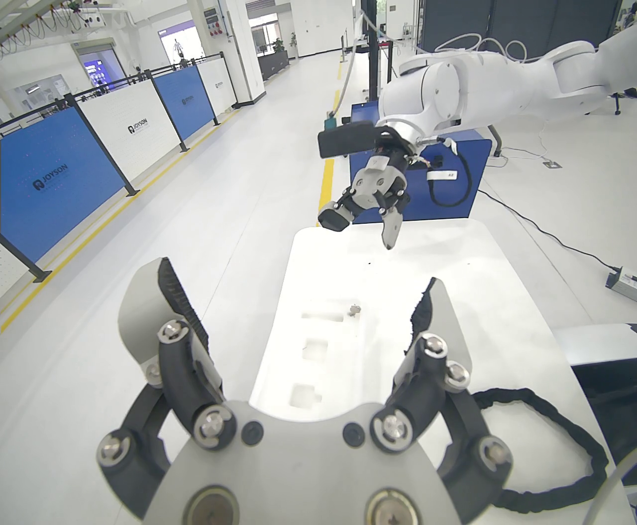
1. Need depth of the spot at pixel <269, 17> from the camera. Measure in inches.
~224.8 in
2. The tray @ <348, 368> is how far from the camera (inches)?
~17.7 in
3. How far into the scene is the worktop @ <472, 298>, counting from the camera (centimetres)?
~54.5 cm
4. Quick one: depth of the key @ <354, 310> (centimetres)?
~53.2 cm
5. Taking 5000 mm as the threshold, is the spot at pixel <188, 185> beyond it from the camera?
no
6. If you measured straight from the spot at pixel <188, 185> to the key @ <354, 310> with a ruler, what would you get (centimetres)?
~300.6 cm
